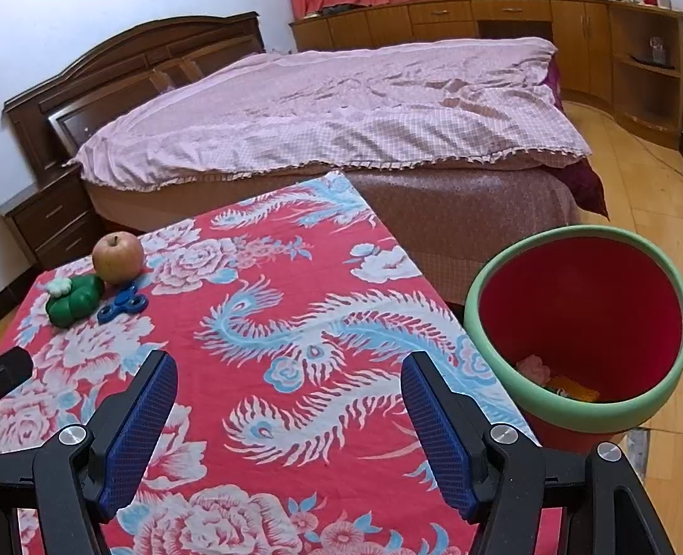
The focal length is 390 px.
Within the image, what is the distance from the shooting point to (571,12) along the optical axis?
1.849 meters

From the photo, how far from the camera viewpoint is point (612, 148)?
1640mm

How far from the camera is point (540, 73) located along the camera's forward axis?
1.043 meters

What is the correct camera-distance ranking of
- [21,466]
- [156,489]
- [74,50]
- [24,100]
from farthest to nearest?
[74,50]
[24,100]
[156,489]
[21,466]

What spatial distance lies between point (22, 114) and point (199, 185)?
1.339m

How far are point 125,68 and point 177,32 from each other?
0.501 m

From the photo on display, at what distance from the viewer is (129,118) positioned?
5.461 ft

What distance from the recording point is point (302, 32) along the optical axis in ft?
9.907

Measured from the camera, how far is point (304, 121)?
3.264ft

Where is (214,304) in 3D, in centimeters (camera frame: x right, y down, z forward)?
(-13.3, 2.9, 39.2)

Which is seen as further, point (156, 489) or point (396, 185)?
point (396, 185)

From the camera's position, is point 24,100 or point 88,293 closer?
point 88,293

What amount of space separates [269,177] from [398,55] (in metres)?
1.286

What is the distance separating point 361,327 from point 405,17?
3093mm

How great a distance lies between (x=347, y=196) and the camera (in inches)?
20.58

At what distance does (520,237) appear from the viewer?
0.714 m

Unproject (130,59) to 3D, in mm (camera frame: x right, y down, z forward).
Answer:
(-1238, -1316, 1809)

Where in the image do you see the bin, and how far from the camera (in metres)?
(584, 391), 0.453 metres
